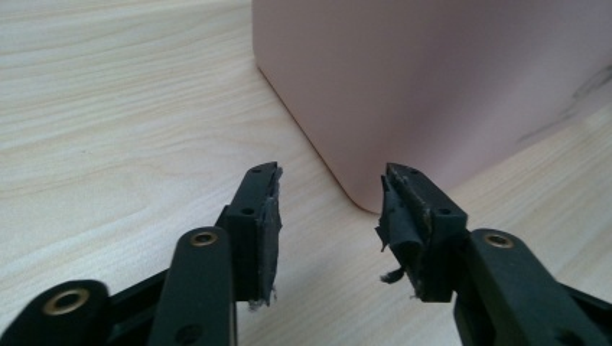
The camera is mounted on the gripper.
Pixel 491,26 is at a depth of 8 cm.
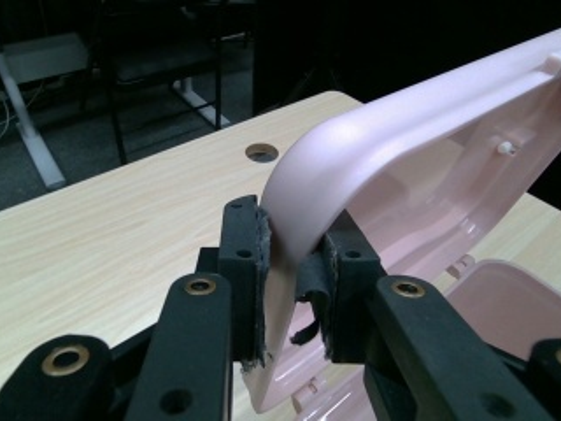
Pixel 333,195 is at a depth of 9 cm.
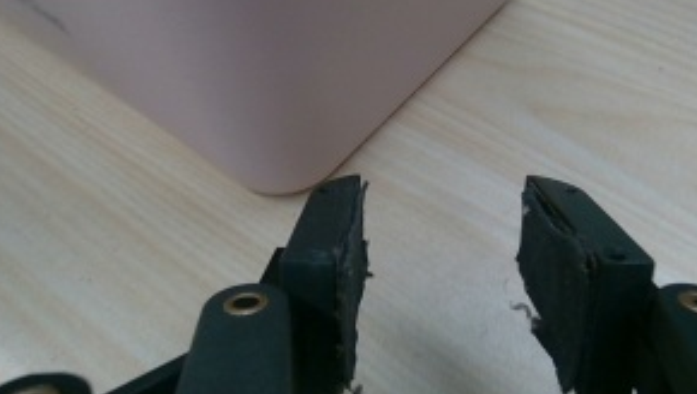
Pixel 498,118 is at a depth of 17 cm.
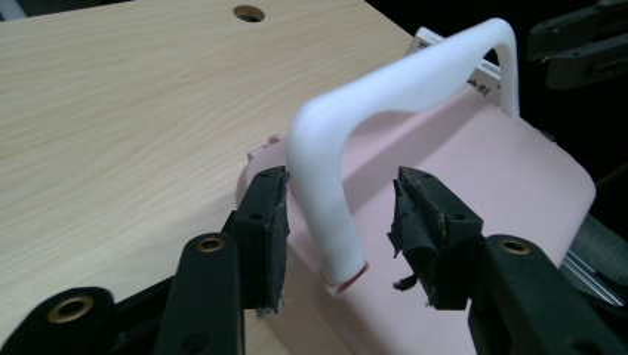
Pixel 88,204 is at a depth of 28 cm.
